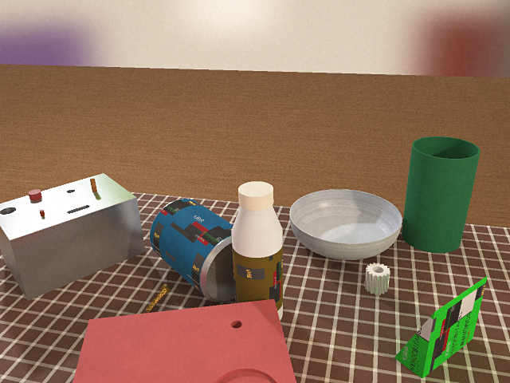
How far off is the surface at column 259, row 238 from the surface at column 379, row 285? 0.156 m
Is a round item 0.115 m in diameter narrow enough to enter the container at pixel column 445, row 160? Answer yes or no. no
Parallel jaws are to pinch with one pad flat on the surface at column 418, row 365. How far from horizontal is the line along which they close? 0 degrees
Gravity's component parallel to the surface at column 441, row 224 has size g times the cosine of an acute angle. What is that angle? 1 degree
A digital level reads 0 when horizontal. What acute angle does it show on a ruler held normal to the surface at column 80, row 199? 90 degrees
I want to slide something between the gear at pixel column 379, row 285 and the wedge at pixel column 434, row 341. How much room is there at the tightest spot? 0.061 m
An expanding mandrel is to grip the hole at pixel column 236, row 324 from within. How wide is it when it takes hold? 0.009 m
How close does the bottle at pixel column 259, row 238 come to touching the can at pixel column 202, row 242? 0.007 m
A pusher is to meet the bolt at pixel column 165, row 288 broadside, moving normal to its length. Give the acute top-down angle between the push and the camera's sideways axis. 20 degrees
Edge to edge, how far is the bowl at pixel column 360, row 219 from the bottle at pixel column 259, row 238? 0.075 m
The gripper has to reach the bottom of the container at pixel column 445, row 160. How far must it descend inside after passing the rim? 0.113 m
